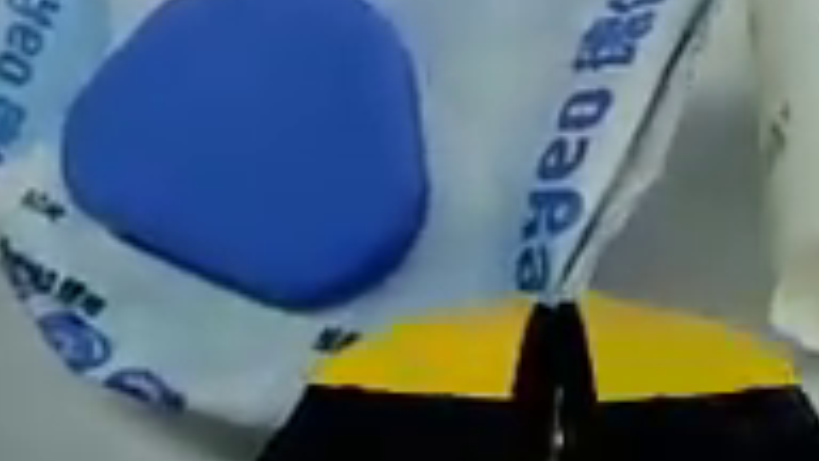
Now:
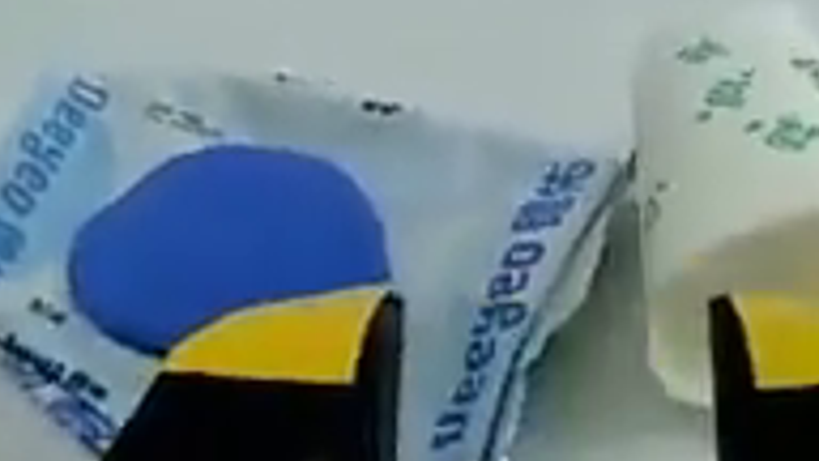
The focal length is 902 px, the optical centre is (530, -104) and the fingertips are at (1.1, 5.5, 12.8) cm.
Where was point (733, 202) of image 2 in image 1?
out of view
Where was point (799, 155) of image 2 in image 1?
out of view
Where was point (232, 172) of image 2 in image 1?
[241, 10]
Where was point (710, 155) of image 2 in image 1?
out of view
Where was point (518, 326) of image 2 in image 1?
[574, 225]
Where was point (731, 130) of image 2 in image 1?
out of view
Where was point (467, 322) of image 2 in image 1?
[514, 217]
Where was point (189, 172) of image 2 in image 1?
[193, 13]
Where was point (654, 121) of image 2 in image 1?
[775, 20]
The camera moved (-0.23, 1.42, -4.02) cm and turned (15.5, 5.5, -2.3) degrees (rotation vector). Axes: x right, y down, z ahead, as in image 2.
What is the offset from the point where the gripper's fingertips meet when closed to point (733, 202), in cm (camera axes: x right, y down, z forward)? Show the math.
In image 1: out of view, so can't triangulate
Estimated depth ≈ 16.1 cm
Right of the camera ≈ 3.8 cm
Down from the camera ≈ 5.8 cm
Offset = (right, down, depth) - fingertips = (3.8, 5.8, 16.1) - (1.1, 5.5, 12.8) = (2.7, 0.3, 3.3) cm
Between the fingers? no
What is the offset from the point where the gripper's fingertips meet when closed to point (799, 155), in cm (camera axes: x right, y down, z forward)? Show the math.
In image 1: out of view, so can't triangulate
Estimated depth ≈ 16.4 cm
Right of the camera ≈ 5.2 cm
Down from the camera ≈ 5.0 cm
Offset = (right, down, depth) - fingertips = (5.2, 5.0, 16.4) - (1.1, 5.5, 12.8) = (4.1, -0.5, 3.6) cm
Between the fingers? no
